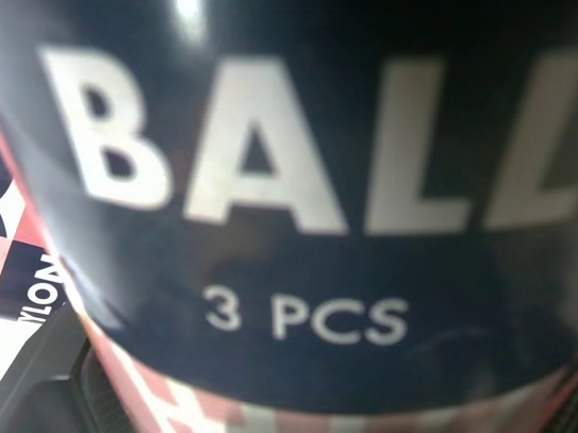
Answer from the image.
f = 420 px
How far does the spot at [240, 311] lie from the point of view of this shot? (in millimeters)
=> 54 mm.
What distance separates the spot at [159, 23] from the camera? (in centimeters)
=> 4.0 cm.
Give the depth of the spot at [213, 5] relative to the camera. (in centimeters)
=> 3.8 cm.
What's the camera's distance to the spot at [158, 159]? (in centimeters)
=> 4.7 cm.
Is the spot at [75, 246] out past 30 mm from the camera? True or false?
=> True.
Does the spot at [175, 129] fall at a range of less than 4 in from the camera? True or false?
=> True.
